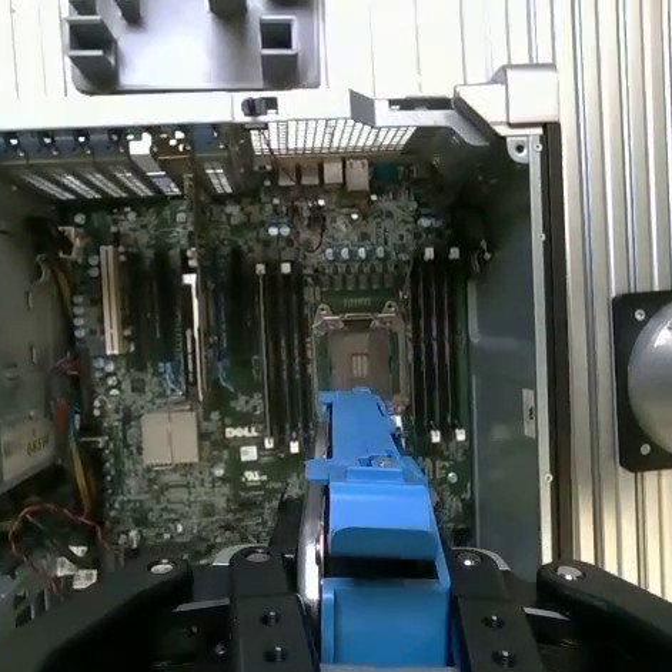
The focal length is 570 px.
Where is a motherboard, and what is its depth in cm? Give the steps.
Position in the image: (224, 310)
Opposite edges: (84, 378), (466, 350)
Apparent span = sqrt((466 - 84)**2 + (378 - 350)**2) = 383 px
Real span ~ 31.4 cm
Distance from the camera = focal length * real span / apparent span = 570 * 31.4 / 383 = 46.7 cm
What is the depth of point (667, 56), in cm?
48.8
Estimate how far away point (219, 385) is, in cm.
46.4
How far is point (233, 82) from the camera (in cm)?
46.6
